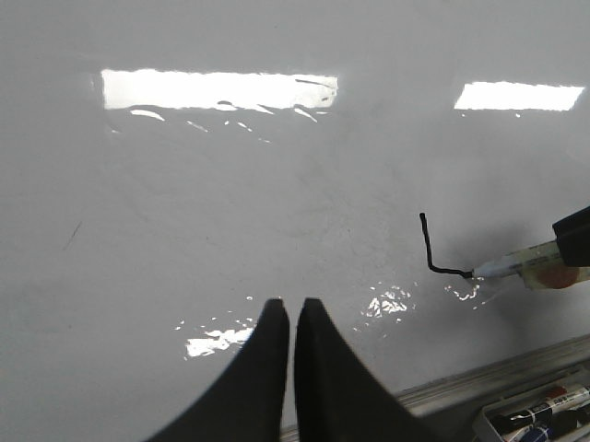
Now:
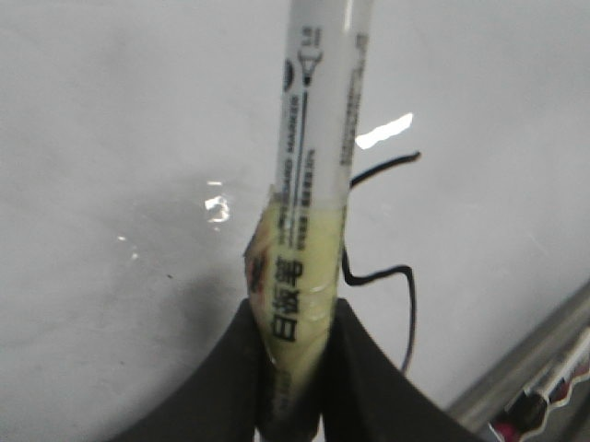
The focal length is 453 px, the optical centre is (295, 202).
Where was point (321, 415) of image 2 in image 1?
on the gripper
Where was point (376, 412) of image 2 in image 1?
on the gripper
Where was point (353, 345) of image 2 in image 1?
on the gripper
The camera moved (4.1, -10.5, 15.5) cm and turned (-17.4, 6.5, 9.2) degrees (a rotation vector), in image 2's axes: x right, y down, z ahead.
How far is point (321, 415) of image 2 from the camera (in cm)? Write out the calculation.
Match in image 1: it moves with the camera, so can't triangulate
Estimated depth ~ 9.9 cm
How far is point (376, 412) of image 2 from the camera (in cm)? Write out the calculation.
Match in image 1: it moves with the camera, so can't triangulate
Estimated depth ~ 6.7 cm
